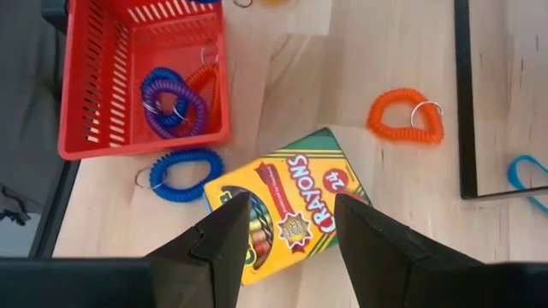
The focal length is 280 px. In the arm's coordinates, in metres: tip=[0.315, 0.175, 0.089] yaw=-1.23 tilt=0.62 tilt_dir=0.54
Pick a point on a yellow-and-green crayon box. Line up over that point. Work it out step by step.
Yellow-and-green crayon box: at (287, 201)
Spot straight below the gripper: (304, 212)
Error right in the image ≈ -0.010 m
Error up in the image ≈ 0.007 m
Image right, in the arm's axes = (cos(yaw), sin(yaw)) = (cos(-1.23), sin(-1.23)) = (0.334, -0.942)
Image up, in the arm's axes = (-sin(yaw), cos(yaw)) = (0.942, 0.334)
Move = error right * image right + error up * image up = -0.010 * (0.334, -0.942) + 0.007 * (0.942, 0.334) = (0.003, 0.012) m
Goal = tip + move = (0.315, 0.175) + (0.003, 0.012) = (0.318, 0.187) m
Length of the move = sqrt(0.003^2 + 0.012^2) = 0.012 m
Lined up before the move (within 0.02 m)? 0.012 < 0.02, so yes
